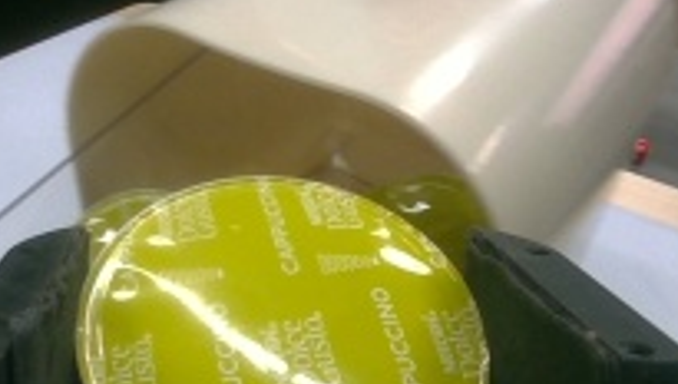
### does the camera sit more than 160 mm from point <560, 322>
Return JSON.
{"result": false}

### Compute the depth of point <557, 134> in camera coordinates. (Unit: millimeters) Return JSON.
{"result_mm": 166}

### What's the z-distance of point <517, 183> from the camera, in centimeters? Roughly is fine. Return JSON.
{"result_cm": 15}

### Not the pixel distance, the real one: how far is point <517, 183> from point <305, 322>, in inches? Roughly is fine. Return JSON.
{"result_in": 3}

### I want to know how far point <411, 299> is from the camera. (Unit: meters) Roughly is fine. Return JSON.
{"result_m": 0.10}

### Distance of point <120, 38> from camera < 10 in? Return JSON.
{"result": true}

